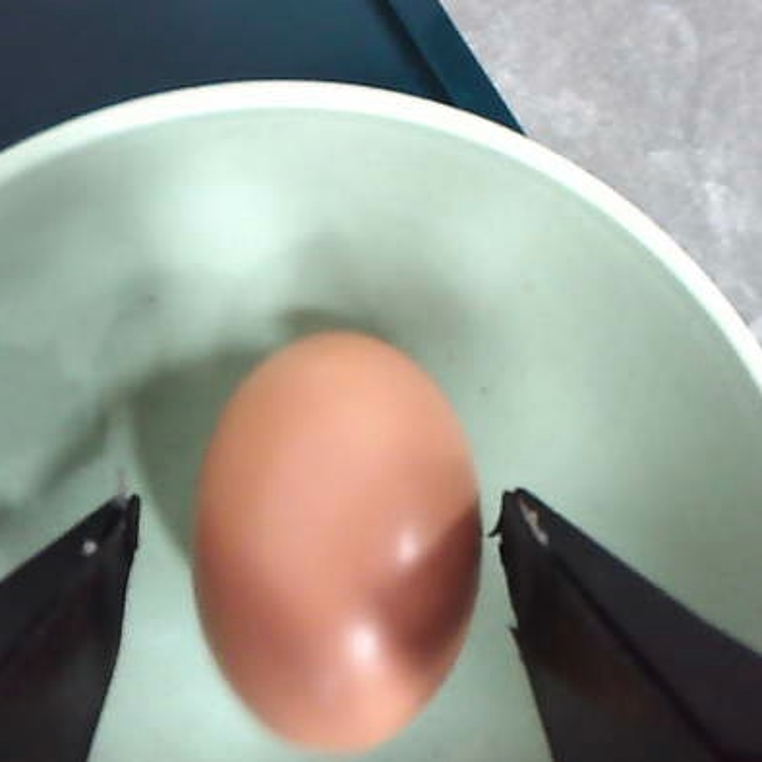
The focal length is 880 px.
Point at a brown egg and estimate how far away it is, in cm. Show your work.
Location: (339, 538)
Endpoints: (192, 542), (482, 542)
Span in pixels = 482 - 192 = 290 px
Real span: about 3.9 cm
Distance from the camera = focal length * real span / span in pixels = 880 * 3.9 / 290 = 11.8 cm
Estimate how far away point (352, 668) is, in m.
0.11
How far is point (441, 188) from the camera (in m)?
0.12
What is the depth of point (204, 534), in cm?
11.8
